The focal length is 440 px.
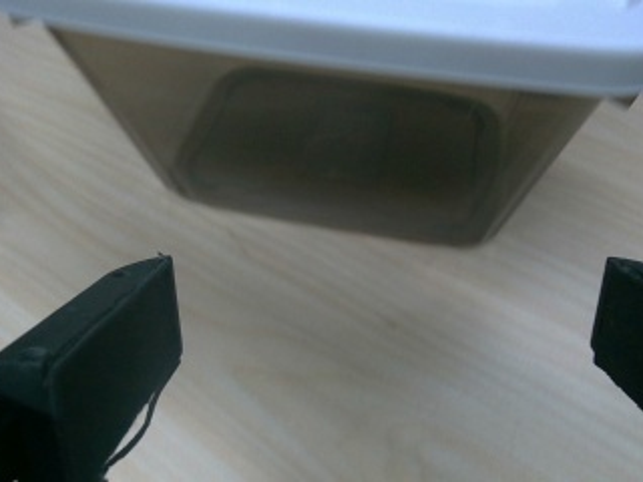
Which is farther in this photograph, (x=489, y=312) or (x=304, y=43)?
(x=489, y=312)

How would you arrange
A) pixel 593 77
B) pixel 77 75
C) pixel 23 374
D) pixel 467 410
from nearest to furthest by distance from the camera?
1. pixel 23 374
2. pixel 593 77
3. pixel 467 410
4. pixel 77 75

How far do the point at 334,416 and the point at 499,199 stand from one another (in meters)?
0.12

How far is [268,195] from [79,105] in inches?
6.58

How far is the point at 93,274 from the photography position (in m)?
0.23

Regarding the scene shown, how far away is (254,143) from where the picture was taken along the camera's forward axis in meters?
0.19

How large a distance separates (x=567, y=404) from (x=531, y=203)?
0.11m

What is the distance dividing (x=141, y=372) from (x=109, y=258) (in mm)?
180

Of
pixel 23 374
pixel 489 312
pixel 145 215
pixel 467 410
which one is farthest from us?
pixel 145 215

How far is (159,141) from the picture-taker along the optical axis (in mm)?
211

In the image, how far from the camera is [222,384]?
198mm

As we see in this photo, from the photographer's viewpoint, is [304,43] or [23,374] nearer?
[23,374]

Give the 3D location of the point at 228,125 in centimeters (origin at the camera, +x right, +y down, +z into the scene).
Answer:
(-3.9, -4.9, 18.8)

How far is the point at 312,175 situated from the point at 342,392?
0.10 metres

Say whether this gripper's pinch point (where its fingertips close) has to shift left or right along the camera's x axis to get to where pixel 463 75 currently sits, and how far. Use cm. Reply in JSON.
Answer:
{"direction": "right", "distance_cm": 2.6}

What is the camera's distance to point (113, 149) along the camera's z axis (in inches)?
10.89

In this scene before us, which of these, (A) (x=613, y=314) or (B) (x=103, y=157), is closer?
(A) (x=613, y=314)

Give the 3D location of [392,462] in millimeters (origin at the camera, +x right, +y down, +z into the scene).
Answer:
(30, 92, 178)

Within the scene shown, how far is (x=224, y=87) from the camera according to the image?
6.67 inches

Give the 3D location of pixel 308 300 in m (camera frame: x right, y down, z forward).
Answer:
(-0.006, 0.029, 0.217)

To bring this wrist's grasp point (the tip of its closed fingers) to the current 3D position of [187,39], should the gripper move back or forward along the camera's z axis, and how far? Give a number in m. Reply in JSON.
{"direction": "forward", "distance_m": 0.025}

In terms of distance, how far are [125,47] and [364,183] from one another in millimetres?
109

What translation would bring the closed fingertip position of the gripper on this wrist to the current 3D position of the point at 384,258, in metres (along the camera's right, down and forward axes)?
(0.018, 0.003, 0.116)

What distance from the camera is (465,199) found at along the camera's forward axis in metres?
0.20

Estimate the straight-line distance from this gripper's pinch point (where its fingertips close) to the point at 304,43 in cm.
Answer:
7.0

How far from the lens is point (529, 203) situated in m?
0.24

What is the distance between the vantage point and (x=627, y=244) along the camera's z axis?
22.6cm
